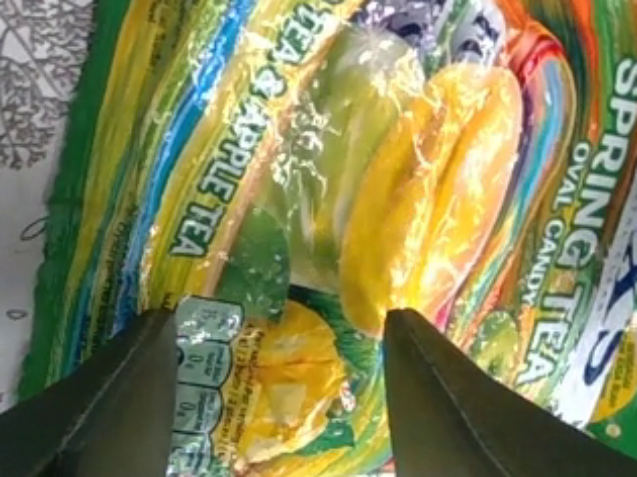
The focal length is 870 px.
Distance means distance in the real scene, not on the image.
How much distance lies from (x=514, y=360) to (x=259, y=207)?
0.07m

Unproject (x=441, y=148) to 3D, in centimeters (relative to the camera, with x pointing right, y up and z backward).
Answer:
(2.1, 1.6, -15.0)

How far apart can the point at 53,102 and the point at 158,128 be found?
0.02 m

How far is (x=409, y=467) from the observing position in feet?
0.38

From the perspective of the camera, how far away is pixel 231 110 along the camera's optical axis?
13.1 centimetres

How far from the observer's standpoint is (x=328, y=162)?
14.1cm

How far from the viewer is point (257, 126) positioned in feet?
0.44

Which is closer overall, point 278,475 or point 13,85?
point 13,85

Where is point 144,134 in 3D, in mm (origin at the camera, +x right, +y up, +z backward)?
(-26, 16, -130)

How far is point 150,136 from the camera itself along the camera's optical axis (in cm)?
12.9

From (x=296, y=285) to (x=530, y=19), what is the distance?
0.06m

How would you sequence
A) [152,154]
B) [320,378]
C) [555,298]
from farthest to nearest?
[555,298] > [320,378] > [152,154]

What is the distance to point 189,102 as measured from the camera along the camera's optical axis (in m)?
0.13

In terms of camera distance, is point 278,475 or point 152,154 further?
point 278,475

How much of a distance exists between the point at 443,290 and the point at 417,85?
0.04 metres

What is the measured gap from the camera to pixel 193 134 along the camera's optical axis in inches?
5.12

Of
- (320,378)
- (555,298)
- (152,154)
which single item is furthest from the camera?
(555,298)

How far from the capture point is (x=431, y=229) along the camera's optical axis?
0.15m

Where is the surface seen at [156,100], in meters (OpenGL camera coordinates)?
(-0.024, 0.021, -0.128)

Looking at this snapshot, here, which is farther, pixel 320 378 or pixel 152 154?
pixel 320 378

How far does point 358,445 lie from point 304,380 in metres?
0.02

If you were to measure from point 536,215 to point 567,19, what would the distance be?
0.124 ft

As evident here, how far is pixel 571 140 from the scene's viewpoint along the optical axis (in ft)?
0.56
